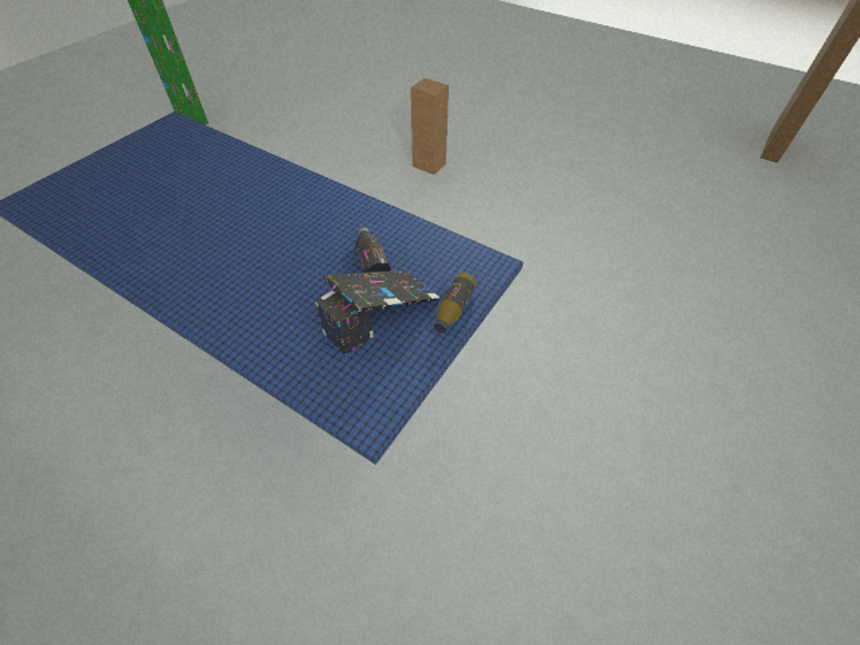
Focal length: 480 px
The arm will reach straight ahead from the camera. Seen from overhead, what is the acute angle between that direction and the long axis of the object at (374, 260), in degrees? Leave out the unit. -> 20
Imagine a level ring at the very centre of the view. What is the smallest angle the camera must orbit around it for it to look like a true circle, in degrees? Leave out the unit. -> 38
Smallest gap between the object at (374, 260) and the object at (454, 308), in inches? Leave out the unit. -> 6
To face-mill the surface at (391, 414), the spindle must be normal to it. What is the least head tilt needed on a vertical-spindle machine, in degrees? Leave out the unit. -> 0
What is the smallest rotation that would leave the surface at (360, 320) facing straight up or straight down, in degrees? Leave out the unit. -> 90
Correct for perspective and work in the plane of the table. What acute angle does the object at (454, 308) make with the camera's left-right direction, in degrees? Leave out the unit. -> 66
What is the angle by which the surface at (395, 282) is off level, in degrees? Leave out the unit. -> 32
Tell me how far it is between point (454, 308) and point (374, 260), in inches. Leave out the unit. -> 9
